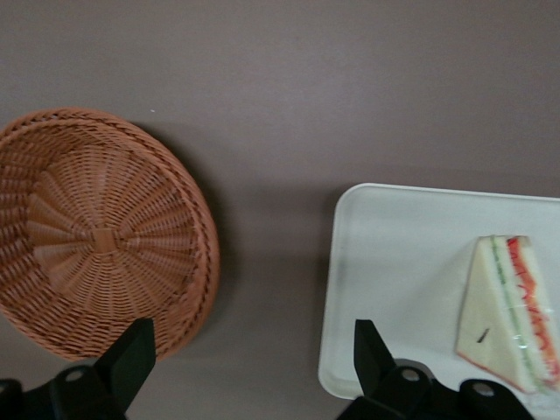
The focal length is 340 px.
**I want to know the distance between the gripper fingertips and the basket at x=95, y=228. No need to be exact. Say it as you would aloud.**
thirty-one centimetres

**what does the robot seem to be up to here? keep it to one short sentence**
it looks set to move the food between the two containers.

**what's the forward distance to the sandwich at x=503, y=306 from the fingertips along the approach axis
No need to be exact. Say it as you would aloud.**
fifteen centimetres

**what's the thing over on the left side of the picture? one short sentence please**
it's a round woven wicker basket.

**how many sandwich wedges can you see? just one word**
one

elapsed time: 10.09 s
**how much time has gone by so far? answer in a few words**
10.09 seconds

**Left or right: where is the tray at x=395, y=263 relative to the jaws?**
right

